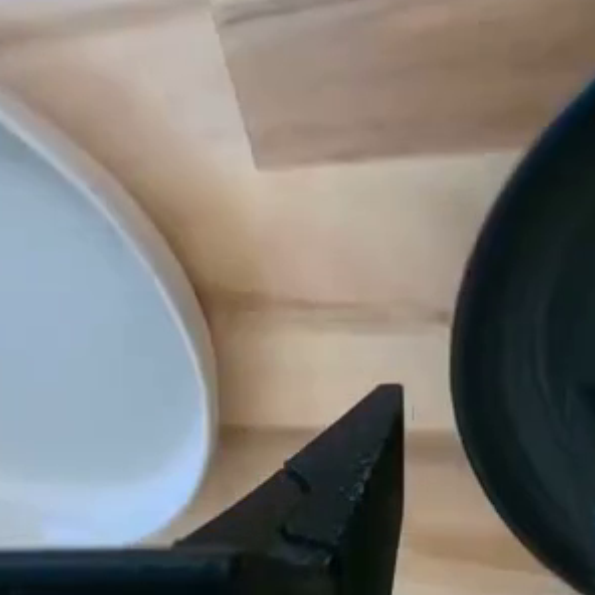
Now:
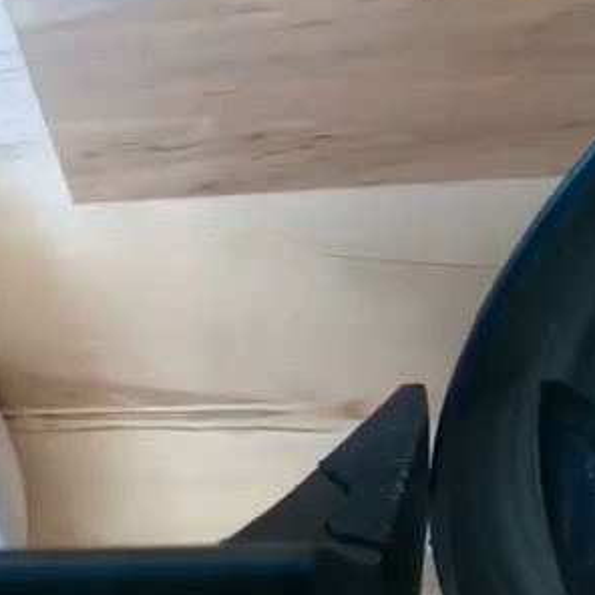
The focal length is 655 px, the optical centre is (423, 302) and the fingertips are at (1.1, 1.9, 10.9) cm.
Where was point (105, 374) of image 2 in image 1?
[273, 289]
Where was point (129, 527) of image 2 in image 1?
[284, 409]
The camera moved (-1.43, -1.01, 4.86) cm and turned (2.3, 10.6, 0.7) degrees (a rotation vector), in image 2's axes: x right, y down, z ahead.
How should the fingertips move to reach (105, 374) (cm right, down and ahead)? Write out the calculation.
Match in image 1: (273, 289)
Lens distortion: small
Without the rotation = (273, 289) rotated by (-2.3, -10.6, -0.7) degrees = (138, 318)
Shift in y = 318 - 374 = -56 px
Pixels from centre = 318 - 302 = 16 px
Depth = (focal length * move down - pixels from centre * move ahead) / shift = (655 * (-1.01) - 16 * 4.86) / (-56) = (-661.55 - 77.76) / (-56) = -739.31 / (-56) = 13.2 cm
Right of the camera = (x - centre x) * depth / focal length = (105 - 423) * 13.2 / 655 = -6.4 cm
Down from the camera = (y - centre y) * depth / focal length = (374 - 302) * 13.2 / 655 = 1.5 cm
Offset = (right, down, depth) - fingertips = (-6.4, 1.5, 13.2) - (1.1, 1.9, 10.9) = (-7.5, -0.4, 2.3) cm
If I closed now, would that point be between the fingertips? no
